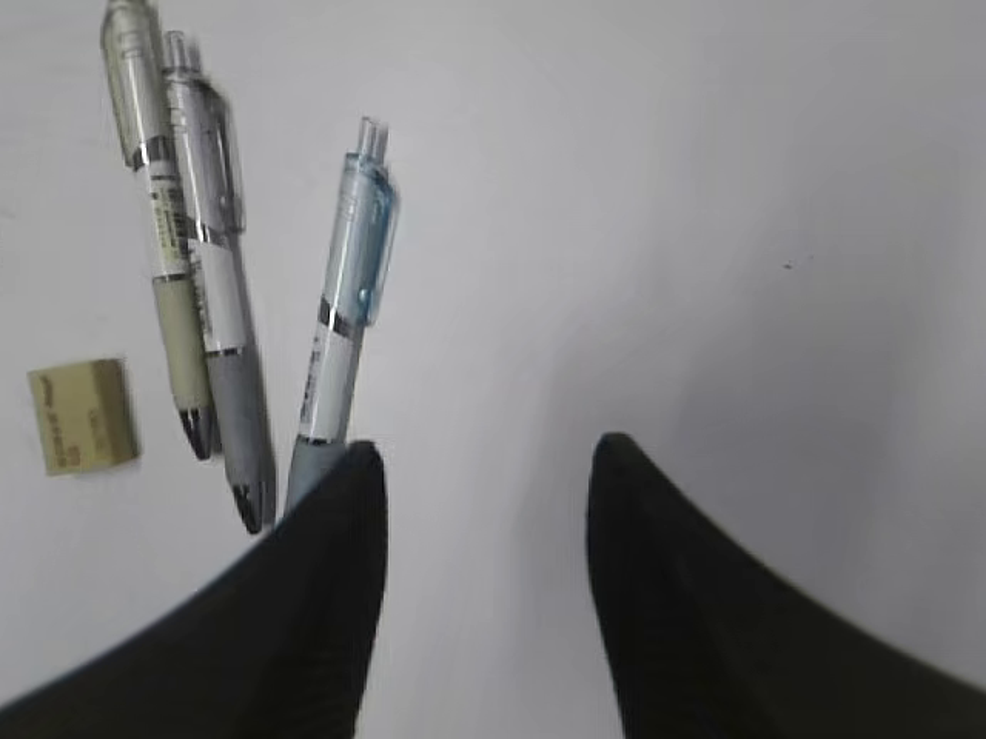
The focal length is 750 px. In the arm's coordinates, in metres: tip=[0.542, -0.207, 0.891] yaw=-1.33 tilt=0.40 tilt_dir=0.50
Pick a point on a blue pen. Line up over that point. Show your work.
Blue pen: pixel (353, 293)
Spot straight below the gripper: (518, 416)
Error right in the picture ~ -0.046 m
Error up in the picture ~ 0.035 m
Picture right, in the arm's axes = (cos(yaw), sin(yaw)) = (cos(-1.33), sin(-1.33)) = (0.238, -0.971)
Picture up, in the arm's axes = (-sin(yaw), cos(yaw)) = (0.971, 0.238)
Move = error right * picture right + error up * picture up = -0.046 * (0.238, -0.971) + 0.035 * (0.971, 0.238) = (0.023, 0.053) m
Target = tip + move = (0.542, -0.207) + (0.023, 0.053) = (0.565, -0.154) m
Length of the move = sqrt(0.023**2 + 0.053**2) = 0.058 m
Lined up to begin with (within 0.02 m)? 0.058 >= 0.02, so no
